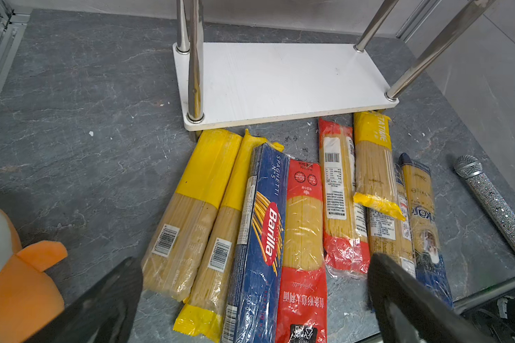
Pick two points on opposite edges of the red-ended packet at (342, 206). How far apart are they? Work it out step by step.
Actual size ≈ 27.9 cm
Endpoints: (334, 123), (349, 276)
Size in pixels = √((349 − 334)² + (276 − 123)²) = 154 px
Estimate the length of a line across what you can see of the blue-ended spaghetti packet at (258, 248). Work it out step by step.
Actual size ≈ 6.9 cm
Endpoints: (236, 246), (282, 251)
Size in pixels = √((282 − 236)² + (251 − 246)²) = 46 px
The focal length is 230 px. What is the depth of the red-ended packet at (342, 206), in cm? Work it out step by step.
Depth = focal length × actual size / size in pixels = 230 × 27.9 / 154 = 41.7 cm
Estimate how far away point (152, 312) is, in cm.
31.2
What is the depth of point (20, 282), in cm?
25.0
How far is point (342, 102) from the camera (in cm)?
51.0
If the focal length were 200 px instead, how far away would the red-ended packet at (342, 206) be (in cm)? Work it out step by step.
Depth = focal length × actual size / size in pixels = 200 × 27.9 / 154 = 36.2 cm
